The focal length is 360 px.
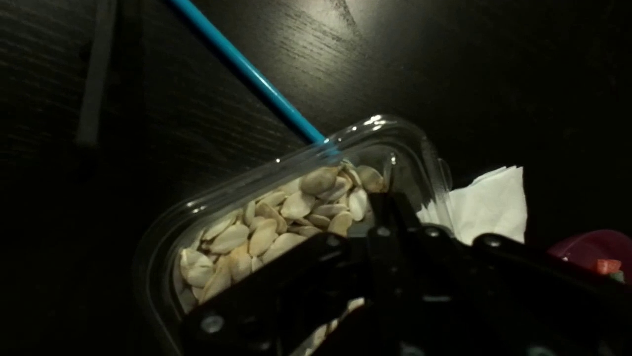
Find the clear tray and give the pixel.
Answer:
(266,178)

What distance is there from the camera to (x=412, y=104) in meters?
0.243

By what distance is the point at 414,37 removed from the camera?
239 mm

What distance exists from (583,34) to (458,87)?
14.5 centimetres

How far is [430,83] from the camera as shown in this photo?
0.248 m

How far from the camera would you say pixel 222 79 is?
0.193 metres

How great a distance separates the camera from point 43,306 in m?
0.171

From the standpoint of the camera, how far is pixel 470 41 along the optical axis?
259 millimetres

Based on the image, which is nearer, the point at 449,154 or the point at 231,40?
the point at 231,40

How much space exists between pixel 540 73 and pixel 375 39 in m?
0.154

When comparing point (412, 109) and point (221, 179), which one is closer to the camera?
point (221, 179)

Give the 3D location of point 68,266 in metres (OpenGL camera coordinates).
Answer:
(-0.120, -0.041, -0.173)

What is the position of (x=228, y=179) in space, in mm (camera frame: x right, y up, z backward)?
(-49, 0, -199)

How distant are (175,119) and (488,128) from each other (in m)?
0.219

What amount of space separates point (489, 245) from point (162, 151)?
6.10 inches

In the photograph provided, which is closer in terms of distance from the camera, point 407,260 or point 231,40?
point 407,260

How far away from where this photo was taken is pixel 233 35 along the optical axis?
19.3 centimetres

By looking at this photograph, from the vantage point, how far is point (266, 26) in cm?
20.0
